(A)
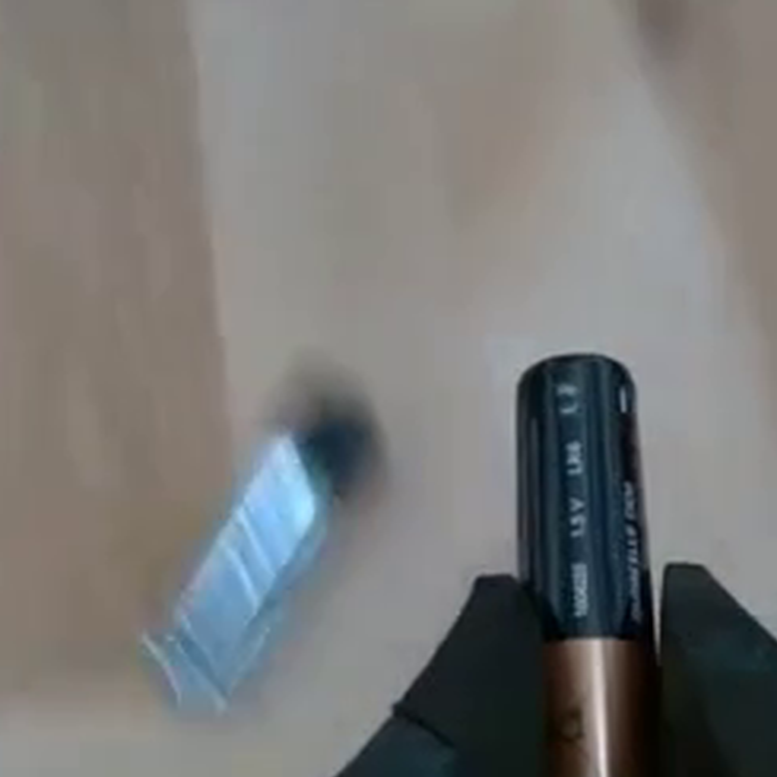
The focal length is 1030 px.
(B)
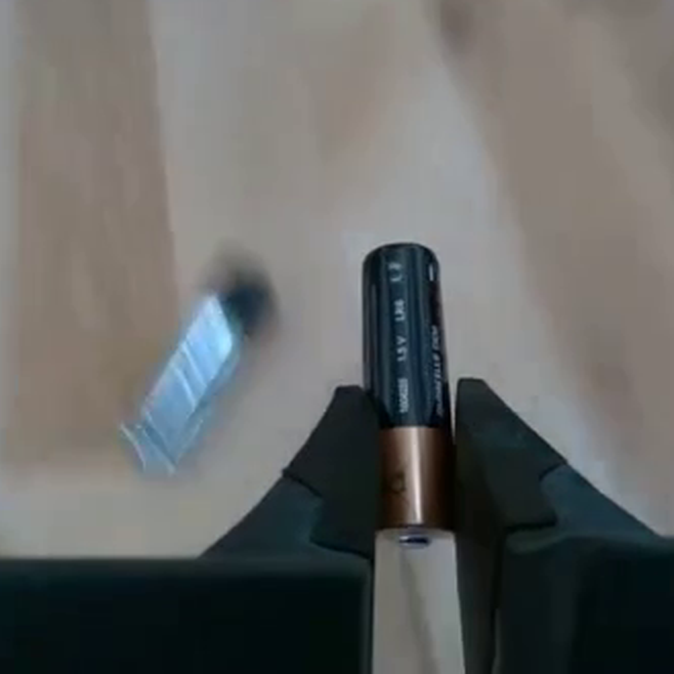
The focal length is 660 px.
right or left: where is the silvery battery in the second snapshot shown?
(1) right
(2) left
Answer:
(2) left
